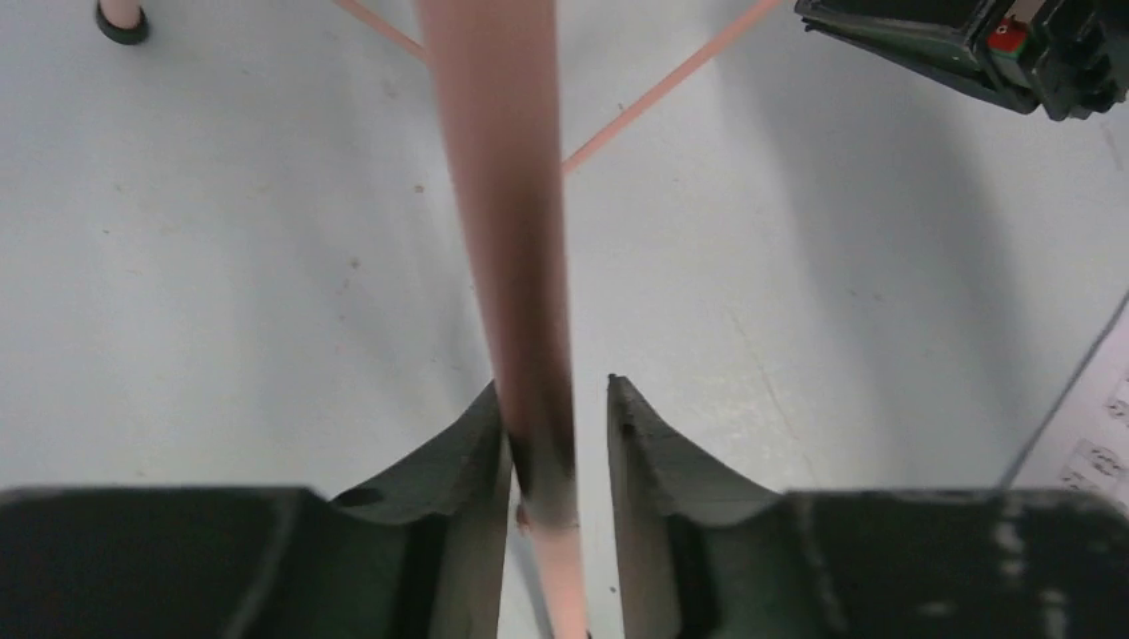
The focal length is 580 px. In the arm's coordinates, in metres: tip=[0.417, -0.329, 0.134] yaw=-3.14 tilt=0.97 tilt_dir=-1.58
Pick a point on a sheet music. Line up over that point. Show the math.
Sheet music: at (1076, 459)
Where the gripper would land: (562, 393)
Error right in the image ≈ 0.243 m
Error up in the image ≈ -0.035 m
Image right, in the arm's axes = (cos(yaw), sin(yaw)) = (cos(-3.14), sin(-3.14)) = (-1.000, -0.002)
Image up, in the arm's axes = (-sin(yaw), cos(yaw)) = (0.002, -1.000)
Move = error right · image right + error up · image up = 0.243 · (-1.000, -0.002) + (-0.035) · (0.002, -1.000) = (-0.243, 0.035) m
Target = tip + move = (0.417, -0.329) + (-0.243, 0.035) = (0.174, -0.294) m
Length of the move = √((-0.243)² + 0.035²) = 0.246 m
Lined up before moving (within 0.02 m)? 0.246 ≥ 0.02, so no
